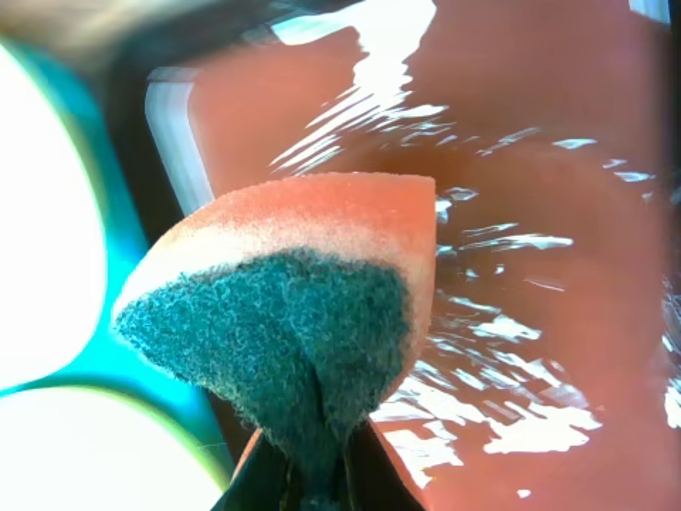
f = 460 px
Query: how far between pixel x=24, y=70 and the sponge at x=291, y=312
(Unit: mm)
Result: About 172 mm
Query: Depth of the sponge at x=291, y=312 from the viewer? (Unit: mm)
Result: About 73 mm
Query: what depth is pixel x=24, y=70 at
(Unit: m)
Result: About 0.171 m
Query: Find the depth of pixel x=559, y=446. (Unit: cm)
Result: About 19.4 cm
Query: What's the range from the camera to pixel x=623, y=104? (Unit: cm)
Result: About 15.1 cm
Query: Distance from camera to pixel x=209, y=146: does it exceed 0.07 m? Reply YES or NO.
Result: YES
